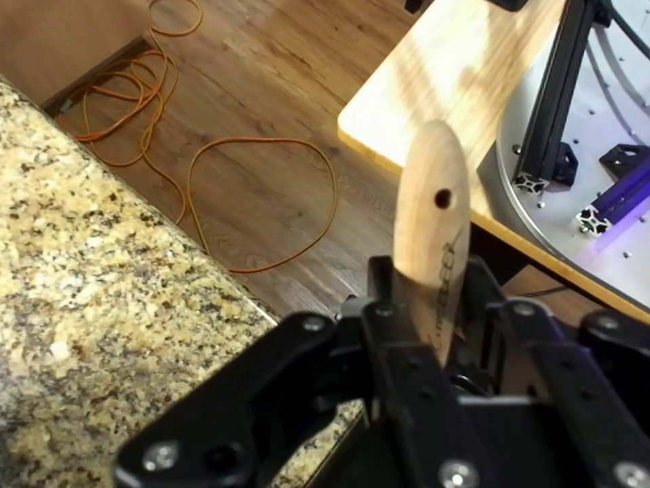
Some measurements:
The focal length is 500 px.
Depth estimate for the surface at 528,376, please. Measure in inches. About 3.9 in.
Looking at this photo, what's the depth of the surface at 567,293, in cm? About 135.6 cm.
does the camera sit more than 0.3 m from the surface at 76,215 Yes.
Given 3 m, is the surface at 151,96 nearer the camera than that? Yes.
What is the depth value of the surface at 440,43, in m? About 0.493 m.
